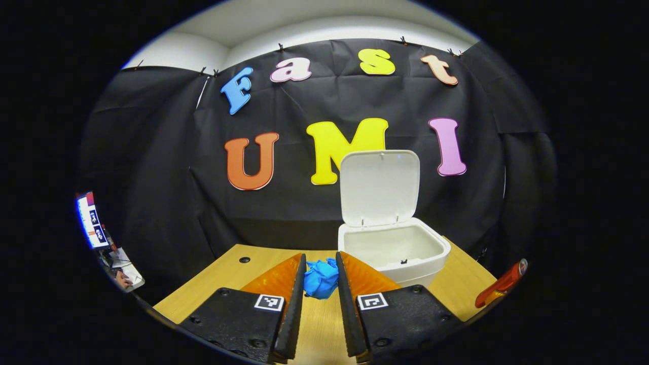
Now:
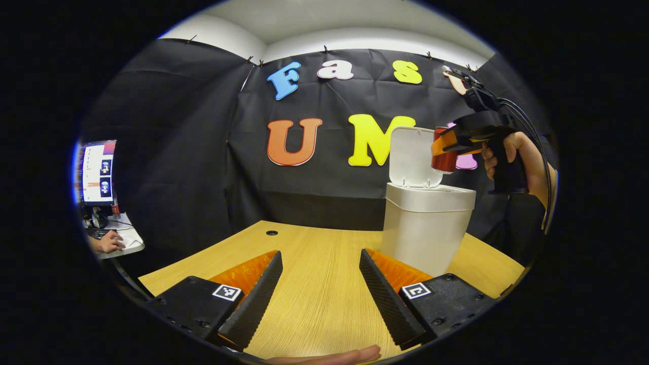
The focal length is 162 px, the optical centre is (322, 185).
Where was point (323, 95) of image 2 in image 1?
[278, 103]
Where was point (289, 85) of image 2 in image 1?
[242, 96]
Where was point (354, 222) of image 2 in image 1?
[326, 243]
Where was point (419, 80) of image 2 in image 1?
[391, 70]
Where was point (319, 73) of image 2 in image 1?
[272, 76]
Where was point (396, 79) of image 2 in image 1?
[363, 71]
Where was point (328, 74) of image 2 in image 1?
[282, 76]
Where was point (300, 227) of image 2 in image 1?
[273, 251]
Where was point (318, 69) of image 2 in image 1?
[271, 72]
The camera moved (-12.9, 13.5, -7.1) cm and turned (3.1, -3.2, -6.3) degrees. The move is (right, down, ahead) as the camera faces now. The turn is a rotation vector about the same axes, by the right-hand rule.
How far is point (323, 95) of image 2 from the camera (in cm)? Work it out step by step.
Match in image 1: (278, 103)
Lens distortion: too large to triangulate
Estimated depth ≈ 76.4 cm
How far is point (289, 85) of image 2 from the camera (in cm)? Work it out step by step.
Match in image 1: (242, 96)
Lens distortion: too large to triangulate
Estimated depth ≈ 78.7 cm
